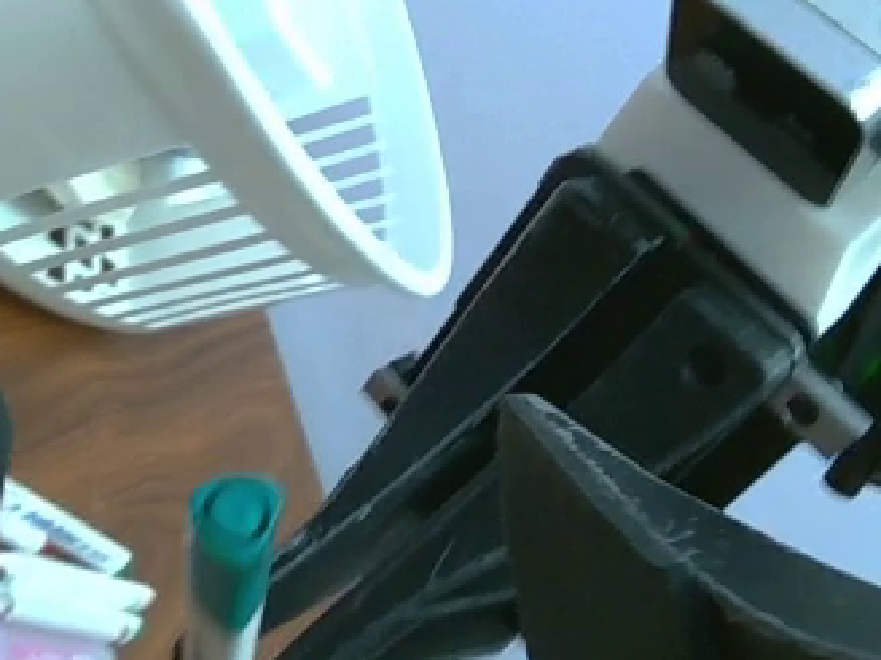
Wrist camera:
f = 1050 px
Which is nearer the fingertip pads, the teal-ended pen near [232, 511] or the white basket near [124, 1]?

the teal-ended pen

